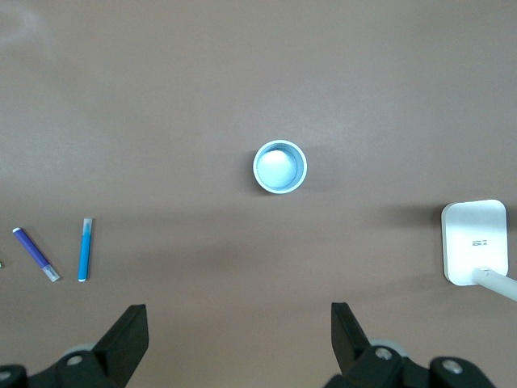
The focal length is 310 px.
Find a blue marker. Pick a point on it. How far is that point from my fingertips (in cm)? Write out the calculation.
Where the fingertips would meet: at (239, 309), depth: about 16.4 cm
Blue marker: at (20, 234), depth: about 62.6 cm
Ahead = object depth - fingertip depth = 62.6 - 16.4 = 46.2 cm
Right of the fingertips: about -47.4 cm
Down from the fingertips: about 2.0 cm
Straight-line distance = sqrt(ahead^2 + right^2 + down^2) = sqrt(46.2^2 + (-47.4)^2 + 2.0^2) = 66.2 cm
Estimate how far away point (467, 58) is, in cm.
59.7
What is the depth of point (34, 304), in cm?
65.2
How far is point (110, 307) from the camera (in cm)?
65.1
